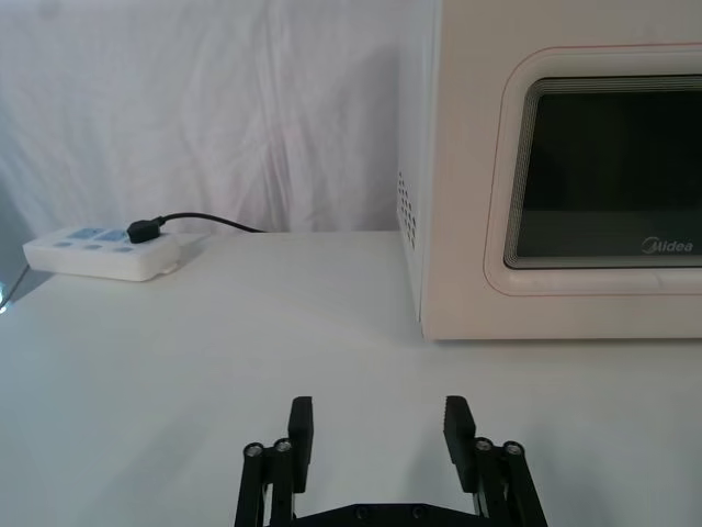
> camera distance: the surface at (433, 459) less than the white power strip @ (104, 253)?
yes
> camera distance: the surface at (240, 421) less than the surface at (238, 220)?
yes
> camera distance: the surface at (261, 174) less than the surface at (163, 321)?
no
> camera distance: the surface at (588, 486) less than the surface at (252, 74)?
yes
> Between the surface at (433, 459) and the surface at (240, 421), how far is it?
12.4 cm
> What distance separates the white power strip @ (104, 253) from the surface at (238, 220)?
21.6 cm
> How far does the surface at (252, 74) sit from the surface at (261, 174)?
13.3 cm
